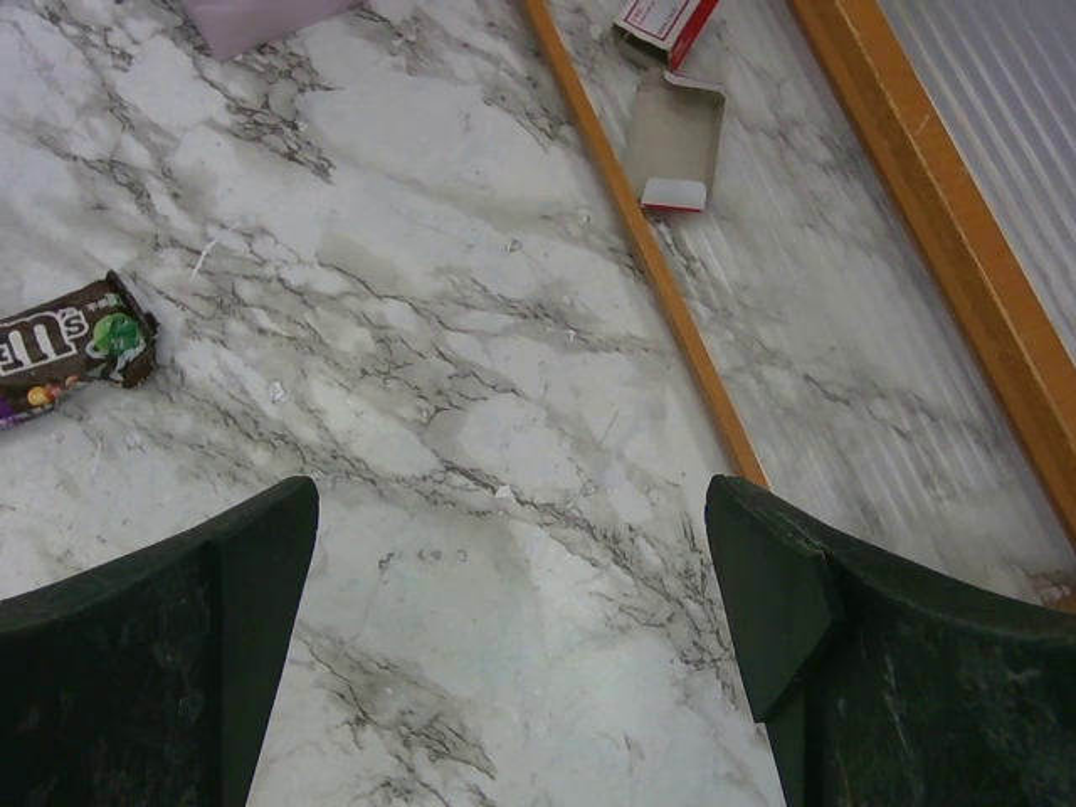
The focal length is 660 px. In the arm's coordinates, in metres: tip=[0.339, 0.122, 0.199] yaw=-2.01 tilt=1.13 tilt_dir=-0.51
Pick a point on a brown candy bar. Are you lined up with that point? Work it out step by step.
Brown candy bar: pixel (91, 335)
Going straight down, the gripper lands at: (466, 535)
Gap right in the picture ≈ -0.170 m
Gap up in the picture ≈ 0.085 m
Picture right, in the arm's axes = (cos(yaw), sin(yaw)) = (cos(-2.01), sin(-2.01)) = (-0.425, -0.905)
Picture up, in the arm's axes = (-sin(yaw), cos(yaw)) = (0.905, -0.425)
Move = gap right × picture right + gap up × picture up = -0.170 × (-0.425, -0.905) + 0.085 × (0.905, -0.425) = (0.149, 0.118) m
Goal = tip + move = (0.339, 0.122) + (0.149, 0.118) = (0.488, 0.240) m
Distance to move = √(0.149² + 0.118²) = 0.190 m
Lined up (within 0.02 m)? 0.190 ≥ 0.02, so no
